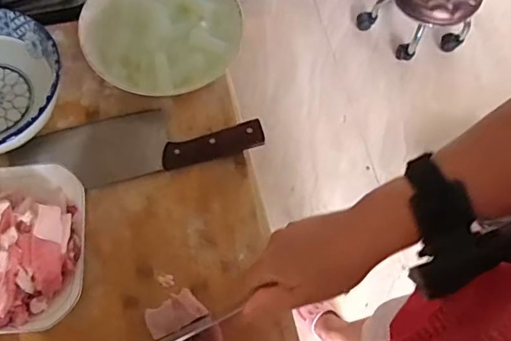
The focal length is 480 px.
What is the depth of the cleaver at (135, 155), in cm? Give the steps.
Opposite edges: (7, 160), (264, 138)
Actual span ≈ 30.3 cm
Span in pixels = √((264 − 7)² + (160 − 138)²) = 258 px
Depth = focal length × actual span / span in pixels = 480 × 30.3 / 258 = 56.4 cm
